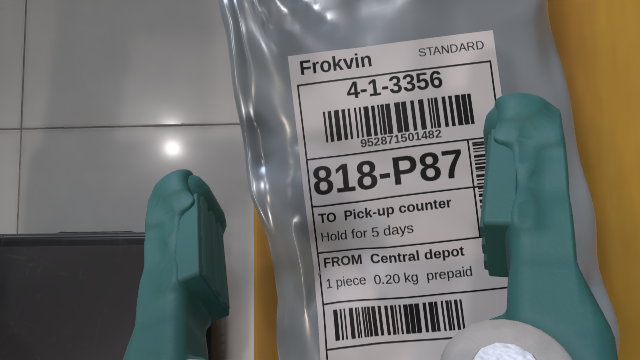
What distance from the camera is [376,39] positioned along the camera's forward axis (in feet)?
0.557

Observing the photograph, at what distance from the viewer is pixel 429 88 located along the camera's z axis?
0.549 feet

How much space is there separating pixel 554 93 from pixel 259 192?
116mm

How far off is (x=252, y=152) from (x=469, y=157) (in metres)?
0.082

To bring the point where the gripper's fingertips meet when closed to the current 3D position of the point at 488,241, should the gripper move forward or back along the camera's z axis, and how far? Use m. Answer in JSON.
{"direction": "back", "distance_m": 0.038}

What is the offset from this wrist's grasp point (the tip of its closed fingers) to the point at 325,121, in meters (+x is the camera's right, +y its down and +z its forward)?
(-0.004, -0.018, 0.046)

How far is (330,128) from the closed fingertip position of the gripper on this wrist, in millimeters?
49

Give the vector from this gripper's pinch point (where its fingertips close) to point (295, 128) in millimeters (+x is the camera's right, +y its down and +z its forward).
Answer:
(-15, -16, 48)

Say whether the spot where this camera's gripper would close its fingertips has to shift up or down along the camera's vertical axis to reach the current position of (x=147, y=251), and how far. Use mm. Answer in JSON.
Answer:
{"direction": "down", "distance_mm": 21}

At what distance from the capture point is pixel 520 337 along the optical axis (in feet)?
0.208

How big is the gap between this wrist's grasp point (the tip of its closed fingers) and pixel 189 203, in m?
0.041

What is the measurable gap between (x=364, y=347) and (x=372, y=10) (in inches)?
4.95

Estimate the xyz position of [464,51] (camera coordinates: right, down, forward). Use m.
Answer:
(0.054, -0.048, 0.168)

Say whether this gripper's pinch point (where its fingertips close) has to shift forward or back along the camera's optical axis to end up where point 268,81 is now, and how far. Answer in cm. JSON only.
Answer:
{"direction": "forward", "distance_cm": 5.0}

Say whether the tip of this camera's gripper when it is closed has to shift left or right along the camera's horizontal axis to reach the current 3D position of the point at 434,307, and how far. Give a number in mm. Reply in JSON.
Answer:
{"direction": "right", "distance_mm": 35}

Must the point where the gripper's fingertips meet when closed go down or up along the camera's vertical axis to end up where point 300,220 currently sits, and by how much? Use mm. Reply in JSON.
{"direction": "down", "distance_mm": 19}

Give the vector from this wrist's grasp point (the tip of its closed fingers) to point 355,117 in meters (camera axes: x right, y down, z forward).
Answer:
(0.007, -0.019, 0.046)

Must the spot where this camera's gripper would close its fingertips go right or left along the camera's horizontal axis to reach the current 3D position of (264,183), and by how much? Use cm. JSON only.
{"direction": "left", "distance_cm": 2.8}

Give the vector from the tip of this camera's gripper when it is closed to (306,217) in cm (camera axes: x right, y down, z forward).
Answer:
(-1.1, 1.8, 4.7)

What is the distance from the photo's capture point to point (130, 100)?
3.226 ft
